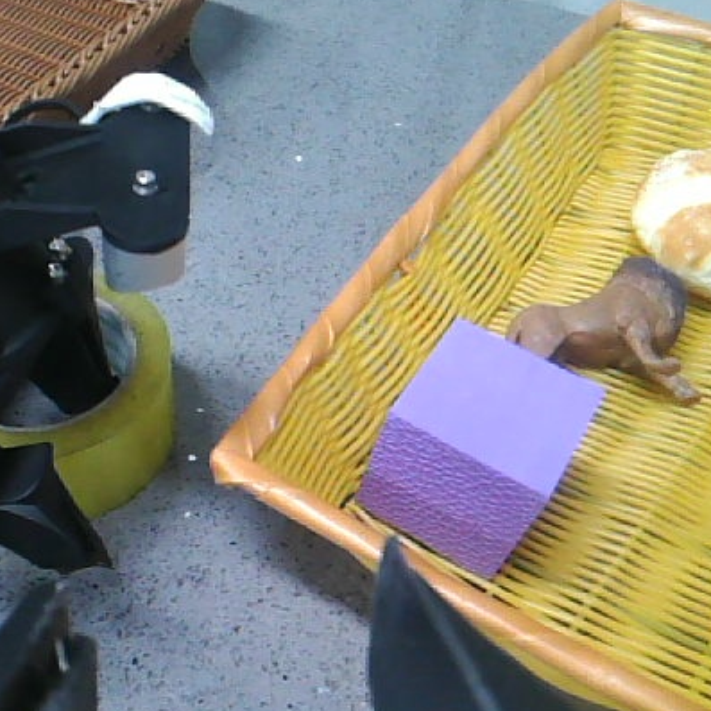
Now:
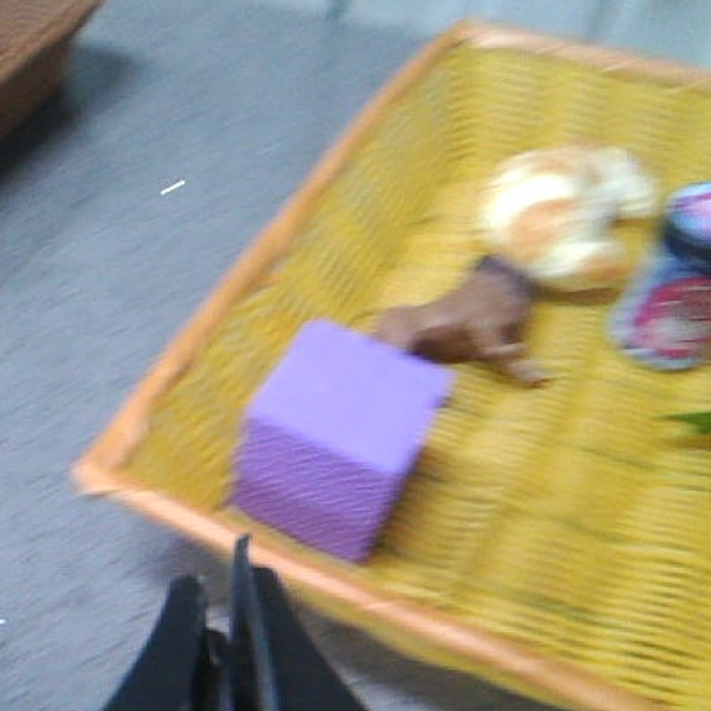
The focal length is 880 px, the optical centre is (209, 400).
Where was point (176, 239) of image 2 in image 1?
[302, 213]
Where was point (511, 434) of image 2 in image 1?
[652, 450]
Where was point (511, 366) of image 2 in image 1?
[662, 381]
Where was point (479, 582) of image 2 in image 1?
[617, 610]
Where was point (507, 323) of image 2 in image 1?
[660, 334]
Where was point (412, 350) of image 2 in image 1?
[554, 353]
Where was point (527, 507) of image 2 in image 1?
[666, 530]
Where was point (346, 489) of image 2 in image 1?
[489, 501]
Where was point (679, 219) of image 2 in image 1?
out of view
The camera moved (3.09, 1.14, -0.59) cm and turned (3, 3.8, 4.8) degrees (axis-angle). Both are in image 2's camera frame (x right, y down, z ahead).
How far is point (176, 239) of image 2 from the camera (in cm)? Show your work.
Same point in image 1: (302, 213)
Lens distortion: small
With the camera's turn undone = (302, 213) rotated by (-3, -3.8, -4.8) degrees = (229, 257)
Disparity in x = 229 - 176 = 53 px
Pixels from centre = 229 - 209 = 20 px
Depth = (focal length × move right - pixels from centre × move ahead) / disparity = (880 × 3.09 - 20 × (-0.59)) / 53 = (2719.2 - (-11.8)) / 53 = 2731 / 53 = 51.5 cm
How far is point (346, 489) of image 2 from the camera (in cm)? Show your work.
Same point in image 1: (489, 501)
Lens distortion: small
With the camera's turn undone = (489, 501) rotated by (-3, -3.8, -4.8) degrees = (437, 524)
Disparity in x = 437 - 346 = 91 px
Pixels from centre = 437 - 209 = 228 px
Depth = (focal length × move right - pixels from centre × move ahead) / disparity = (880 × 3.09 - 228 × (-0.59)) / 91 = (2719.2 - (-134.52)) / 91 = 2853.72 / 91 = 31.4 cm
